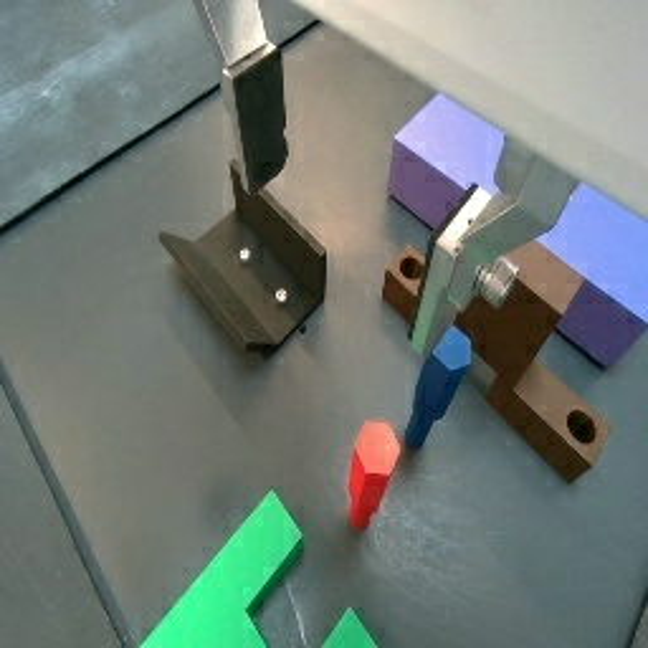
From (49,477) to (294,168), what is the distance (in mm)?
308

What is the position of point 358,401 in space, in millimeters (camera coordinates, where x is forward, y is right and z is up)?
(314, 33, -46)

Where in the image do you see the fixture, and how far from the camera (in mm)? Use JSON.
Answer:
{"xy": [249, 267], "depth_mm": 363}

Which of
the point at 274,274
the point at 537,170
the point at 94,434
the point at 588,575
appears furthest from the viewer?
the point at 274,274

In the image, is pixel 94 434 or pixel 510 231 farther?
pixel 94 434

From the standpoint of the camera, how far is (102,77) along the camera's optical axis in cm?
42.4

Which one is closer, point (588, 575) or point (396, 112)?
point (588, 575)

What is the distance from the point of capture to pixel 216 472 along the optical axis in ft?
0.95

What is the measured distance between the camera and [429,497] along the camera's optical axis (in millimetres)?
282

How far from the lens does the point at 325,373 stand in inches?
12.76

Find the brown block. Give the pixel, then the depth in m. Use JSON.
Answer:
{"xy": [520, 342], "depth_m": 0.260}

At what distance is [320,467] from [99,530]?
0.516ft

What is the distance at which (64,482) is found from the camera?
0.29 m

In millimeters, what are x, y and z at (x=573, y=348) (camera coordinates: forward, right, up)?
(333, 218, -16)

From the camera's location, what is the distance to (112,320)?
0.35 meters

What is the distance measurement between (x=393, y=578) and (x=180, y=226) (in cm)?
30.4

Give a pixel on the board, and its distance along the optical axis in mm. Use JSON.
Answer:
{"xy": [456, 160], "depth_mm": 354}

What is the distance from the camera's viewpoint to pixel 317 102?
0.48m

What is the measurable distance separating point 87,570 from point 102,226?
24.6cm

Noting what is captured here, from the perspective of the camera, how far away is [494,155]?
357 millimetres
